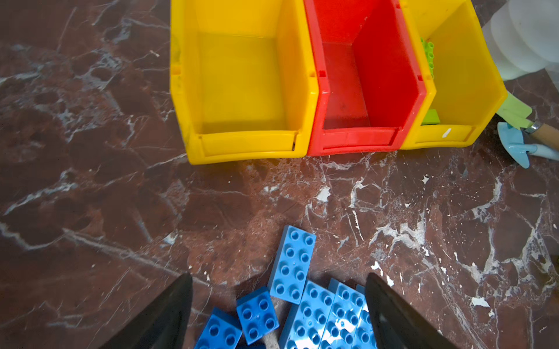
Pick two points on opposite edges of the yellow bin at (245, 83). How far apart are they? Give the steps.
Physical size ≈ 12.1 cm
Edges: (170, 82), (317, 82)
Apparent size = 317 − 170 = 147 px
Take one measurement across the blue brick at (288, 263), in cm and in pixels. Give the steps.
Physical size ≈ 3.5 cm
Edges: (275, 260), (308, 268)
Apparent size = √((308 − 275)² + (268 − 260)²) = 34 px
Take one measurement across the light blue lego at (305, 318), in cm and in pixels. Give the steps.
Physical size ≈ 3.5 cm
Edges: (289, 312), (325, 326)
Apparent size = √((325 − 289)² + (326 − 312)²) = 39 px
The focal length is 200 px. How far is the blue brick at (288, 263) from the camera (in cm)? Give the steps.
Depth = focal length × physical size / apparent size = 200 × 3.5 / 34 = 20.6 cm
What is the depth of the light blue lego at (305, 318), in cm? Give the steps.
Depth = focal length × physical size / apparent size = 200 × 3.5 / 39 = 17.9 cm
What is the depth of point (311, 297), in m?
0.190
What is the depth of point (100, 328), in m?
0.170
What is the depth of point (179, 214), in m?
0.202
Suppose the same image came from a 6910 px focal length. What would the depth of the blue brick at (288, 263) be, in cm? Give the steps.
Depth = focal length × physical size / apparent size = 6910 × 3.5 / 34 = 711.3 cm
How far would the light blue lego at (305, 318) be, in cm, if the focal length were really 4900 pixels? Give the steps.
Depth = focal length × physical size / apparent size = 4900 × 3.5 / 39 = 439.7 cm
